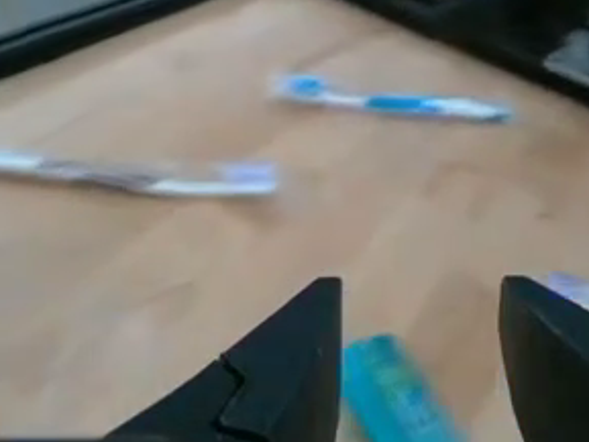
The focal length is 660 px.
The blue toothpaste tube at x=410, y=434 lies at roughly 26.0 cm from the camera.
The picture puts point x=88, y=56 at a depth of 47.0 cm.
The straight-line distance between point x=70, y=141 and the blue toothpaste tube at x=410, y=434 is 25.6 cm.
The estimated distance from point x=219, y=280 to point x=380, y=100 is 21.6 cm.
The camera depth at point x=219, y=280 is 33.2 cm.
From where the picture was taken, point x=416, y=288 is about 35.0 cm away.
The range from the camera to point x=380, y=100 is 48.3 cm.
